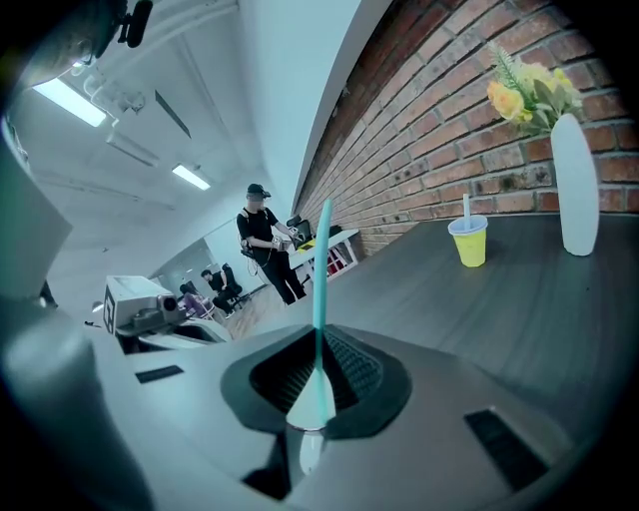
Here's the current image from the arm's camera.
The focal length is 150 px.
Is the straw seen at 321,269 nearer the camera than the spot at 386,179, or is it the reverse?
the straw seen at 321,269
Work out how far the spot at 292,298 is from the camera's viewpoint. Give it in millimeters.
about 1820 mm
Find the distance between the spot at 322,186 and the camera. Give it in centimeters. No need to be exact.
about 137 cm
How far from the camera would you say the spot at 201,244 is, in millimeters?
about 3808 mm
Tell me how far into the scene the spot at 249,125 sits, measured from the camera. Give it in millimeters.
about 2144 mm
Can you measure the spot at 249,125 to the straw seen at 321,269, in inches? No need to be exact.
about 134 in
